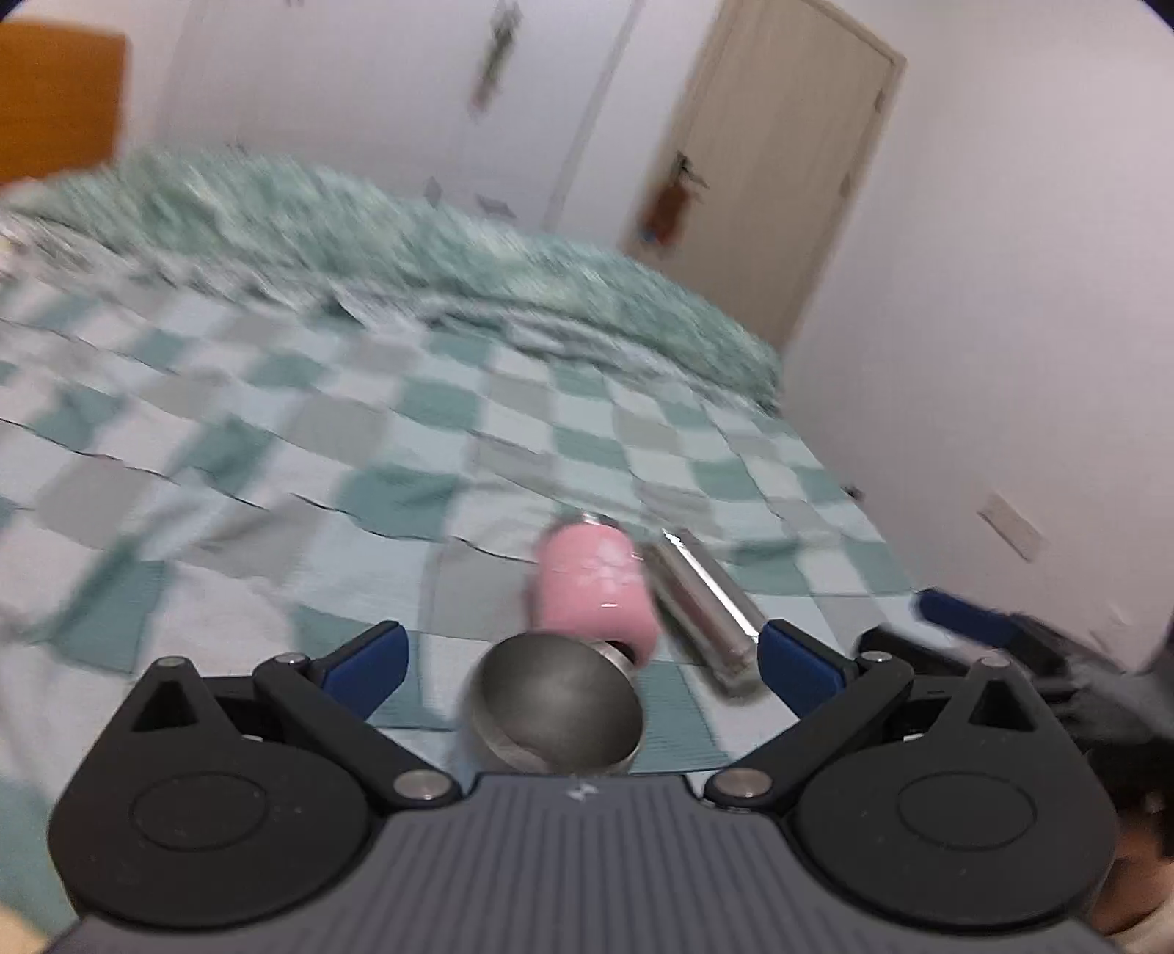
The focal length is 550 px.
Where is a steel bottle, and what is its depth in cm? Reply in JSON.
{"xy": [701, 602], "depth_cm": 42.7}
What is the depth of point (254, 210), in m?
0.80
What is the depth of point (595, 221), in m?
1.92
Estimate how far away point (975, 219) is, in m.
1.39
